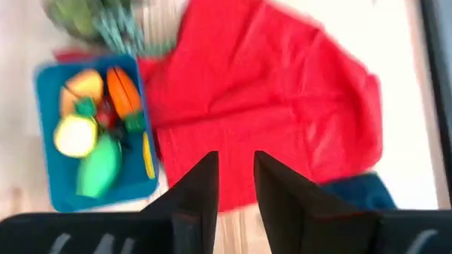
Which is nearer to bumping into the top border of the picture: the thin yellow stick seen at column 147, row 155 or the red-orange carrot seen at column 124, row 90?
The red-orange carrot
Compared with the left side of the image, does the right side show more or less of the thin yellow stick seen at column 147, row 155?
Less
